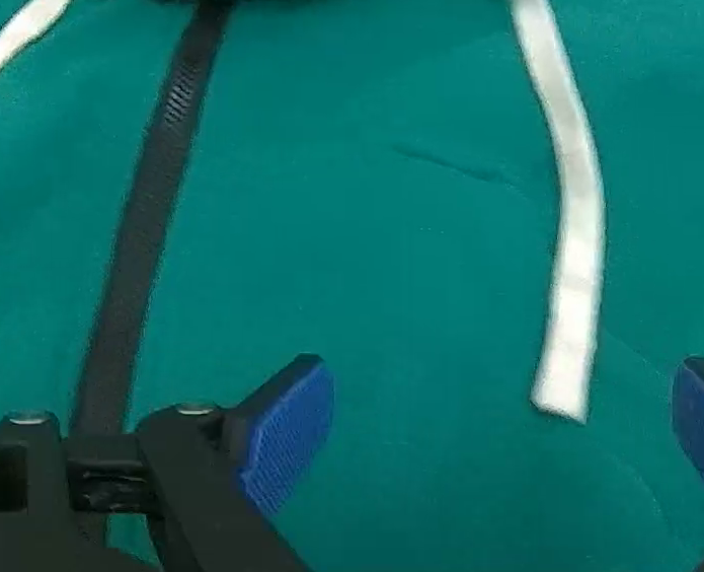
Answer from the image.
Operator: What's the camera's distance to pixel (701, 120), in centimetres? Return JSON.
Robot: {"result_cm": 29.9}
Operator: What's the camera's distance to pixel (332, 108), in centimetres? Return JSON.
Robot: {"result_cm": 26.6}
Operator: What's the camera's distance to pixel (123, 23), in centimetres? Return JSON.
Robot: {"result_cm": 26.8}
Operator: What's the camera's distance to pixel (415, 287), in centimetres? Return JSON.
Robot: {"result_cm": 23.7}
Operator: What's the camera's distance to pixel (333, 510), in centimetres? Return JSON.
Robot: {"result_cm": 19.9}
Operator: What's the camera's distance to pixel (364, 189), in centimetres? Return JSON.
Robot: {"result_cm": 25.1}
